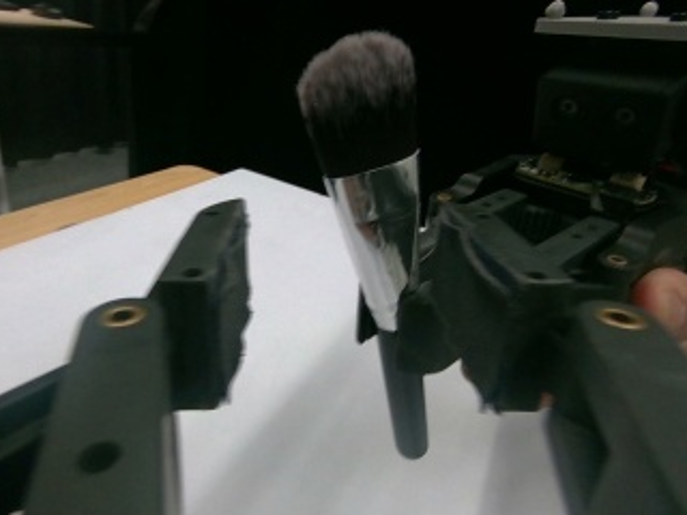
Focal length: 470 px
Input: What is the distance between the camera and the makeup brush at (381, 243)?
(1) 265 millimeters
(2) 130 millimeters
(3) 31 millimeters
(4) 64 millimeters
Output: (2)
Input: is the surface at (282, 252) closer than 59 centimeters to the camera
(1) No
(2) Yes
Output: (2)
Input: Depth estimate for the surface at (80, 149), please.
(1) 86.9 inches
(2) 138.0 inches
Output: (1)
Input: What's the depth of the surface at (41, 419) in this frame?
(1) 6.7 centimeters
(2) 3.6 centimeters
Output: (1)
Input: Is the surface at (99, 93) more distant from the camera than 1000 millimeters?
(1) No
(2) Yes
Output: (2)
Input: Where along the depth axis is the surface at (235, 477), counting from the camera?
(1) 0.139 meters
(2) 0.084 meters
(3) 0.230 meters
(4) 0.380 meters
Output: (3)
